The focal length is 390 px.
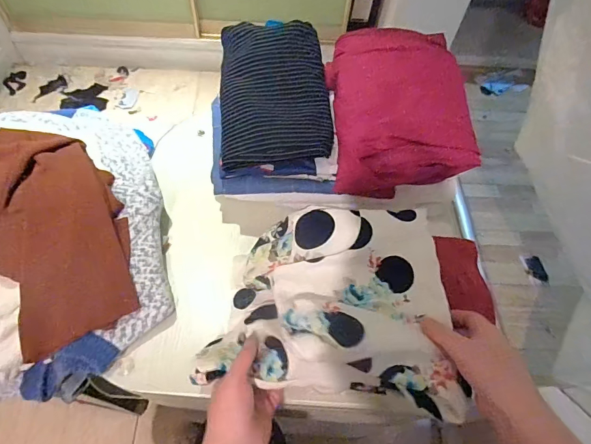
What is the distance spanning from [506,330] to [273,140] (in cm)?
96.5

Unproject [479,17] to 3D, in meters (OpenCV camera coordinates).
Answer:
(0.711, -0.790, 1.498)

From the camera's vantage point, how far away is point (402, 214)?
486 millimetres

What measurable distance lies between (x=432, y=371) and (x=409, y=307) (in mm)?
73

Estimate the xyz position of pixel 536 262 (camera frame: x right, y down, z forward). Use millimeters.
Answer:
(748, 126, 1205)

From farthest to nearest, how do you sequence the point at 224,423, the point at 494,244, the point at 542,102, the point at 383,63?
the point at 494,244 > the point at 542,102 > the point at 383,63 > the point at 224,423

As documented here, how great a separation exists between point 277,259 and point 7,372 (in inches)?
15.63

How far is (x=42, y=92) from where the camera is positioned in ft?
4.95

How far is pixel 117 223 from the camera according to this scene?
0.57 m

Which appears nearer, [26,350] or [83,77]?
[26,350]

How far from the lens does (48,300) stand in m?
0.52

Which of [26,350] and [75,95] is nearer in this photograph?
[26,350]

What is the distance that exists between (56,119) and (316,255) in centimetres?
52.7

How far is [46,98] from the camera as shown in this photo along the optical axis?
1.48 m

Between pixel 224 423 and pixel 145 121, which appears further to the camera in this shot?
pixel 145 121

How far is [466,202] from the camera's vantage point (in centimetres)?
126.3

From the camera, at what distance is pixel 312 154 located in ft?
1.87

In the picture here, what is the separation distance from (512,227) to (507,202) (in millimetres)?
85

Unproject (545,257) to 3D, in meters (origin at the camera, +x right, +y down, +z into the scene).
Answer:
(0.774, 0.109, 1.199)

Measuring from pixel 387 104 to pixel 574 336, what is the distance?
2.076ft

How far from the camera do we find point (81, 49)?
5.359 ft

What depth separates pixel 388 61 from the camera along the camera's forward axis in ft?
1.88

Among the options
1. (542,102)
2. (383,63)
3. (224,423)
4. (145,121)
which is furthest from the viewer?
(145,121)
